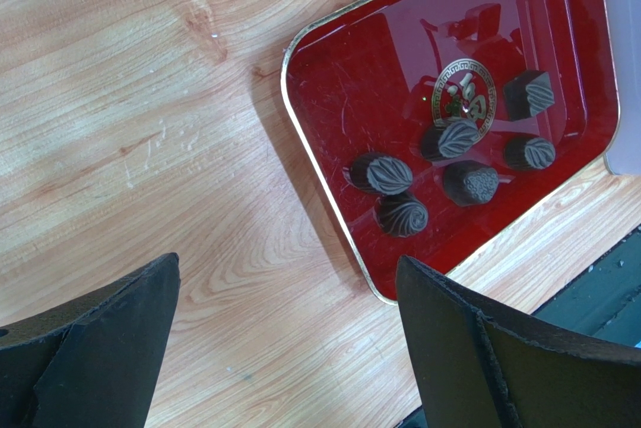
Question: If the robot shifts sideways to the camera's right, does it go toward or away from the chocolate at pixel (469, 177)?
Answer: toward

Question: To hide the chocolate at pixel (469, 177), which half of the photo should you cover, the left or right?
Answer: right

